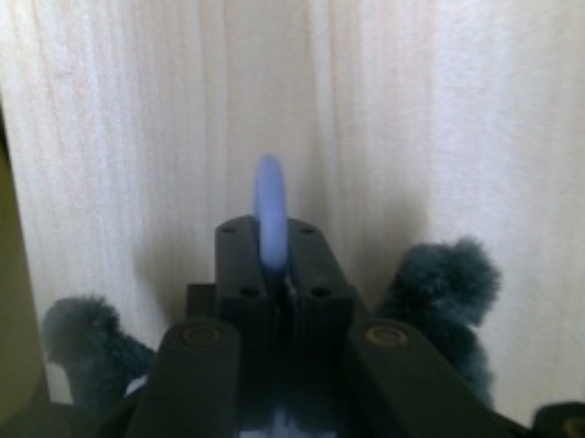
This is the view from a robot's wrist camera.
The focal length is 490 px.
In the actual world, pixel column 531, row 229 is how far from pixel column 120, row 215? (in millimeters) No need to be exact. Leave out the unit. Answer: 100
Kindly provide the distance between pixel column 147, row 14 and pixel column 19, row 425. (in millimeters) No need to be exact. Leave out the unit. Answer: 95
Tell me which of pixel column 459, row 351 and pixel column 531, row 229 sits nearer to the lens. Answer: pixel column 459, row 351
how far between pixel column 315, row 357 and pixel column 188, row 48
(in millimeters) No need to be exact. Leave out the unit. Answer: 78
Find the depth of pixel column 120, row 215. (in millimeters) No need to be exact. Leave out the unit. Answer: 127
